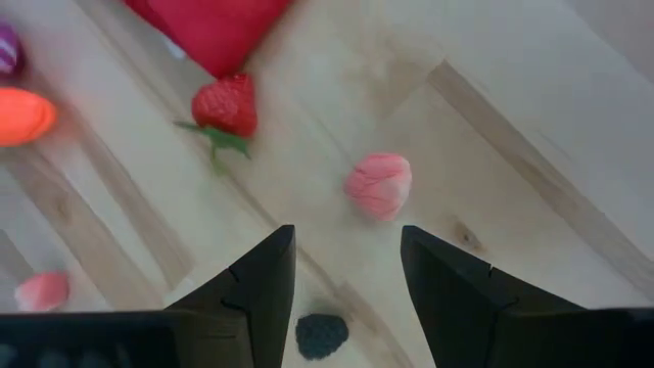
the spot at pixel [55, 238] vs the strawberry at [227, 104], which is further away the spot at pixel [55, 238]
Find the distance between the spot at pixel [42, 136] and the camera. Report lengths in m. around 0.236 meters
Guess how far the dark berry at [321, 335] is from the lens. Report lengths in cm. around 16.8 centimeters
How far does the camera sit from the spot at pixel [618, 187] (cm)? around 13.5 centimeters
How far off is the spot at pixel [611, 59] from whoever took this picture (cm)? around 13.0 centimeters
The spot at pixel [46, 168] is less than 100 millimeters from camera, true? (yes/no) no
